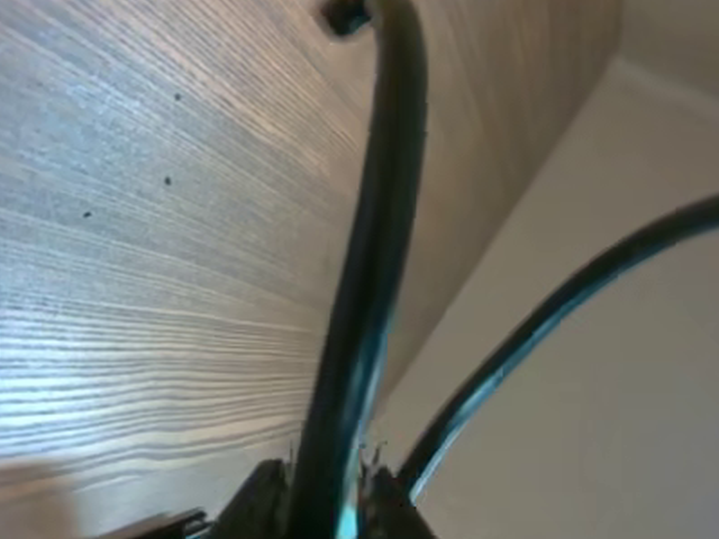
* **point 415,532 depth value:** 6.8 centimetres.
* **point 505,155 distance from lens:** 70.4 centimetres.
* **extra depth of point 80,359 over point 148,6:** 7.9 centimetres.
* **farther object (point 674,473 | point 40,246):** Point 674,473.
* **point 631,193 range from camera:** 81.9 centimetres.
